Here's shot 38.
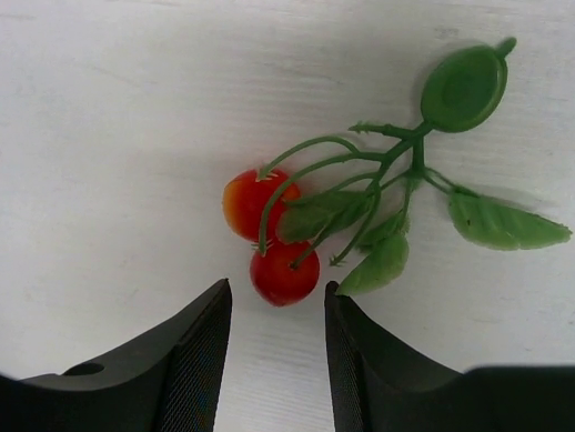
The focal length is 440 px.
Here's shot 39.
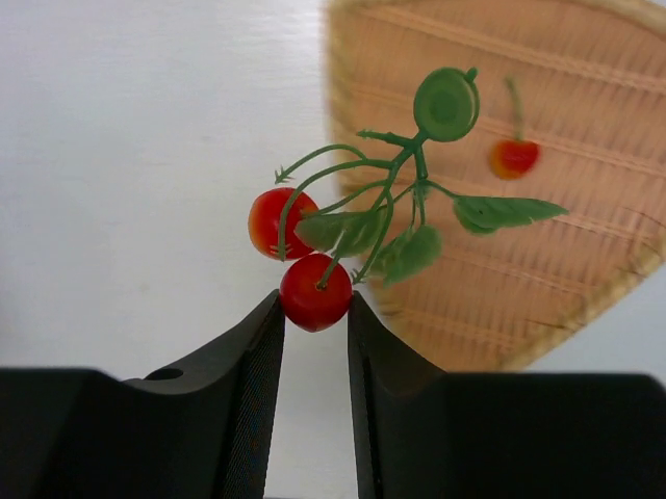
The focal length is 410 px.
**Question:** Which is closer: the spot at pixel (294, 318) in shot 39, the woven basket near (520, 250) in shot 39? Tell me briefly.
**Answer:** The nearer one is the spot at pixel (294, 318) in shot 39.

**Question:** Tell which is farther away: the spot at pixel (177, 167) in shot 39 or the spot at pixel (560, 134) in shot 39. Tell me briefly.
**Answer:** Farther: the spot at pixel (177, 167) in shot 39

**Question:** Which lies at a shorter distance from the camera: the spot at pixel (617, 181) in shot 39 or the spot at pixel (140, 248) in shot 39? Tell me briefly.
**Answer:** The spot at pixel (617, 181) in shot 39 is closer to the camera.

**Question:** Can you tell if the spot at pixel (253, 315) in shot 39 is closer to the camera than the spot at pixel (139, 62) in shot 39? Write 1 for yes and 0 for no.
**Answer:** 1

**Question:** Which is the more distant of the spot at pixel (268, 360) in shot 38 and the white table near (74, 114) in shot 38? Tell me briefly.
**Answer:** The spot at pixel (268, 360) in shot 38 is more distant.

